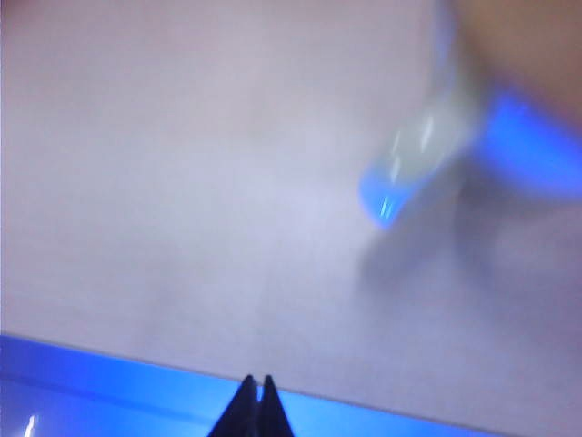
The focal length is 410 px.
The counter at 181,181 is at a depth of 18.7 centimetres.
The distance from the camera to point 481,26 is 9.9 centimetres.
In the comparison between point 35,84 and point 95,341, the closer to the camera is point 95,341.
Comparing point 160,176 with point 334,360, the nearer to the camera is point 334,360.
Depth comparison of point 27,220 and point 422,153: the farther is point 27,220.
